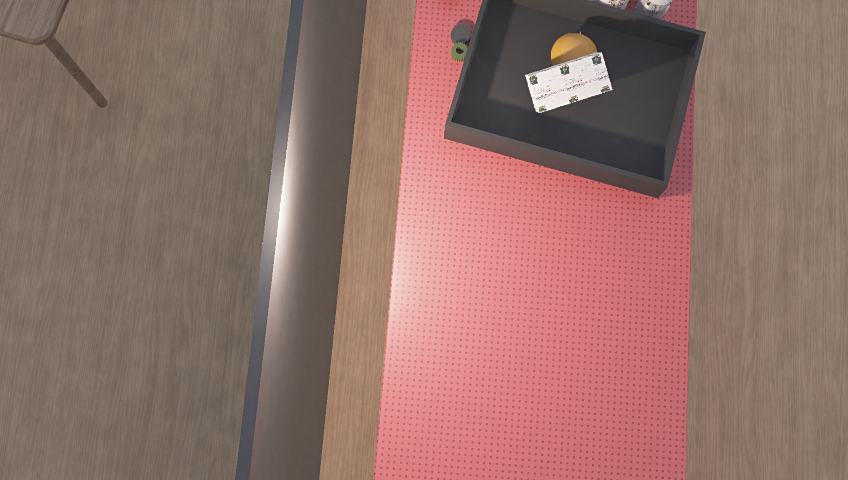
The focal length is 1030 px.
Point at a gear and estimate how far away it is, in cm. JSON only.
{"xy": [459, 48], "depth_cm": 190.6}
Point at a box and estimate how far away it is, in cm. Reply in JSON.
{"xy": [568, 82], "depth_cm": 177.0}
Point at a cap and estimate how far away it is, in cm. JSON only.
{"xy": [460, 34], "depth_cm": 191.0}
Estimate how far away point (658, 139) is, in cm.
187.8
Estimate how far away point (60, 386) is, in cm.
259.9
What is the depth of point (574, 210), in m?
1.851
